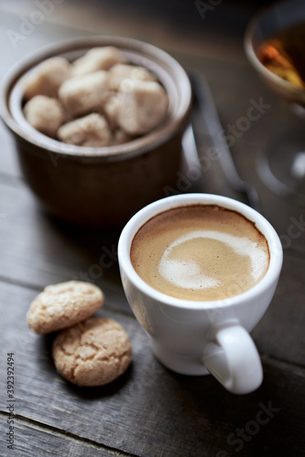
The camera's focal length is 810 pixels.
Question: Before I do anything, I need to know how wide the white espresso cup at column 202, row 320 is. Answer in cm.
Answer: approx. 5.4 cm

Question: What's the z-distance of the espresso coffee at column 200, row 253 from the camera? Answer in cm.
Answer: approx. 32.6 cm

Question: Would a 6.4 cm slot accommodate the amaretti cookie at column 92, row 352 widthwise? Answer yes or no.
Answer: yes

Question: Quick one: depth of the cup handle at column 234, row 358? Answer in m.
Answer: approx. 0.287 m

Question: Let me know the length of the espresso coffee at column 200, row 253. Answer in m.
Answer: approx. 0.056 m

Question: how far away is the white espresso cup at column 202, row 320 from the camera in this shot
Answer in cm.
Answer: approx. 30.2 cm

